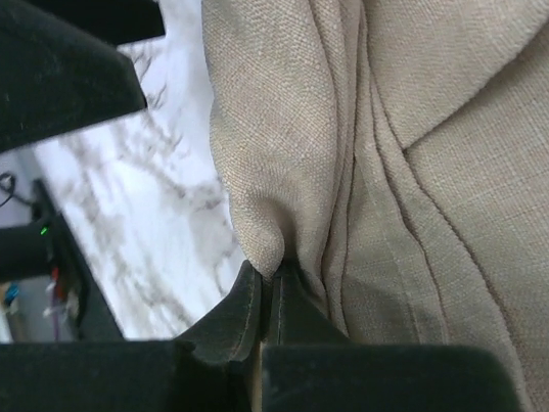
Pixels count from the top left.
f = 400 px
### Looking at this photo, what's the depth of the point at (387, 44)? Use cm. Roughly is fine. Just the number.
11

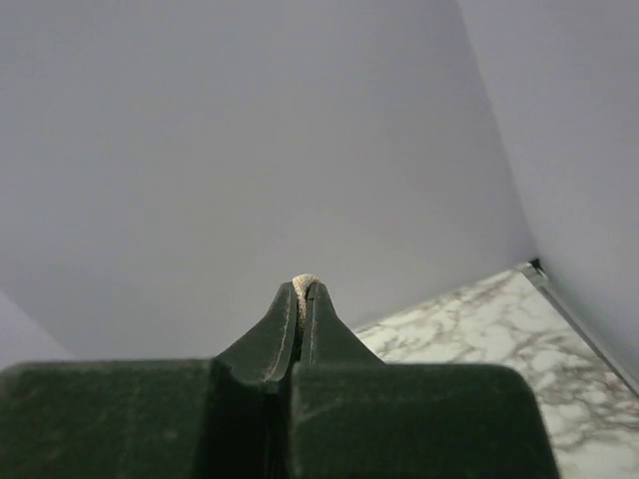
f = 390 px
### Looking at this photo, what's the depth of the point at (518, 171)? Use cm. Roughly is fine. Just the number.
77

